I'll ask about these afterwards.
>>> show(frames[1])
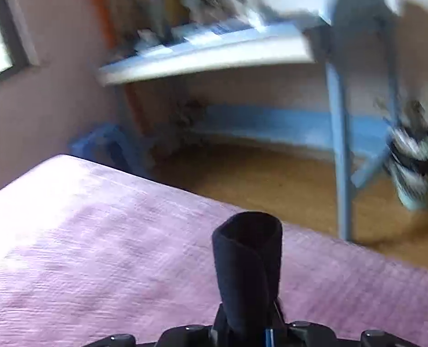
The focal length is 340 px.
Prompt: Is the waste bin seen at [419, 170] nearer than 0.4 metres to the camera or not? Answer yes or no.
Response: no

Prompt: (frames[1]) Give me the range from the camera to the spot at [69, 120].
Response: around 1.98 metres

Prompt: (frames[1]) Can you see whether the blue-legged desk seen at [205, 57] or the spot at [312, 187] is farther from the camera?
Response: the spot at [312, 187]

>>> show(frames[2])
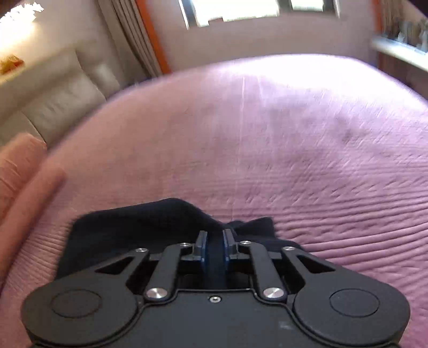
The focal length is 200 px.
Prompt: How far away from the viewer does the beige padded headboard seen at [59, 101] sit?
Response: around 0.89 metres

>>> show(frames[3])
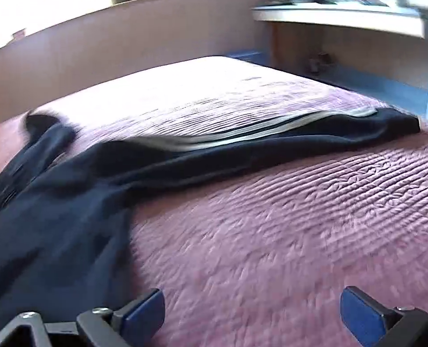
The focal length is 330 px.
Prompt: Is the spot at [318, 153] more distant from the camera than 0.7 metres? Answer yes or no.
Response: no

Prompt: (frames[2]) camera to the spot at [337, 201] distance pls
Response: around 0.23 metres

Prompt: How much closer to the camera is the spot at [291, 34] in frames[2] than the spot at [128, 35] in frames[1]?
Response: 0.62 metres

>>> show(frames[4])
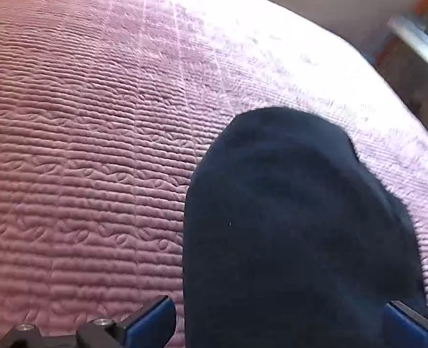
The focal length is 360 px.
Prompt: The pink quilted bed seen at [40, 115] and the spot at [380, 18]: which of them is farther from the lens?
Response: the spot at [380, 18]

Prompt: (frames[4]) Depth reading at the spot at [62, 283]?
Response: around 0.23 metres

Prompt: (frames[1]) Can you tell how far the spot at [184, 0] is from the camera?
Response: around 1.85 metres

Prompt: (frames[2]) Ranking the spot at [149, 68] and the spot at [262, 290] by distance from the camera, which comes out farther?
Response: the spot at [149, 68]

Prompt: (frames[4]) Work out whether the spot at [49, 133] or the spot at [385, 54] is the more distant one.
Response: the spot at [385, 54]

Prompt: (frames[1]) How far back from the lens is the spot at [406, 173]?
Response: around 1.04 metres

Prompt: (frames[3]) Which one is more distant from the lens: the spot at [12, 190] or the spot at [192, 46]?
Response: the spot at [192, 46]

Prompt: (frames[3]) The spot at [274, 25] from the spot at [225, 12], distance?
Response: around 0.39 metres

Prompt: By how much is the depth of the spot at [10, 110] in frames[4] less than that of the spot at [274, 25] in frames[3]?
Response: 1.99 metres

